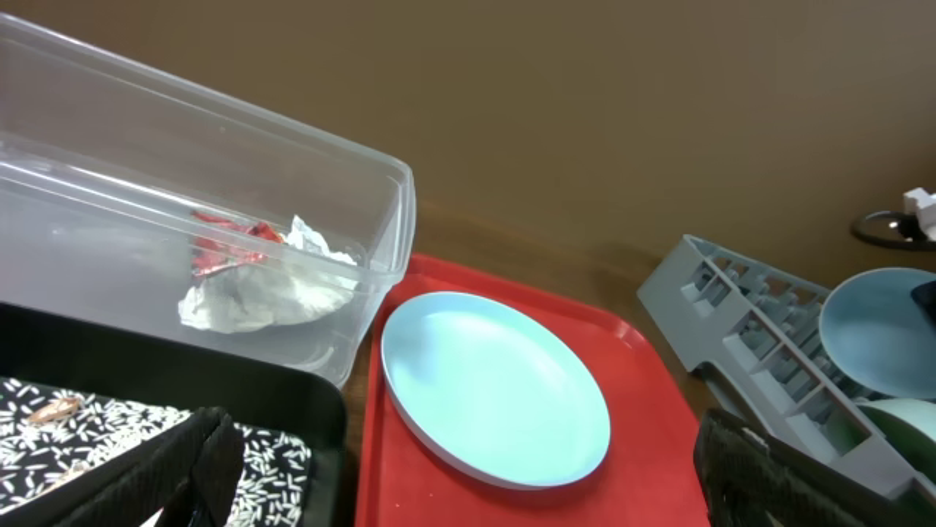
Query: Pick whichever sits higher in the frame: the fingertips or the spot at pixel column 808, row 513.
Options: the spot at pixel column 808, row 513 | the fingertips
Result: the fingertips
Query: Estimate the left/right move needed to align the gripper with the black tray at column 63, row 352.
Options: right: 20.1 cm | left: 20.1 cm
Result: left: 20.1 cm
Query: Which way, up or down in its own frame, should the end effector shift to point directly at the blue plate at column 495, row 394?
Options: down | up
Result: down
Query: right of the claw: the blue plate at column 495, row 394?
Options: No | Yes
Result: Yes
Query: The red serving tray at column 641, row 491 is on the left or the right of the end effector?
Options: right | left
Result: right
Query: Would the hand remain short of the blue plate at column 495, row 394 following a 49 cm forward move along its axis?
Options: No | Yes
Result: No
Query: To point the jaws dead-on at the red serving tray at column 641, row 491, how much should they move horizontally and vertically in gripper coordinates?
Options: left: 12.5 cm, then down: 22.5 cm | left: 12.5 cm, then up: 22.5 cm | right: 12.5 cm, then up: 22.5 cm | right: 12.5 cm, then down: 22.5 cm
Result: right: 12.5 cm, then down: 22.5 cm
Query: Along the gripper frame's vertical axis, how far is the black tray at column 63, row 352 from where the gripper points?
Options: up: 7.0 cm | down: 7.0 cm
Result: down: 7.0 cm
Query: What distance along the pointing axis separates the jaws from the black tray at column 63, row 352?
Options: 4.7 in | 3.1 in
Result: 4.7 in
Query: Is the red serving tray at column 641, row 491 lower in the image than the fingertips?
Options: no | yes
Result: yes
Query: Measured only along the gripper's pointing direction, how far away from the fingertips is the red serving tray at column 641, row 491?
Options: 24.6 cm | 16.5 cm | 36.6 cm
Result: 16.5 cm
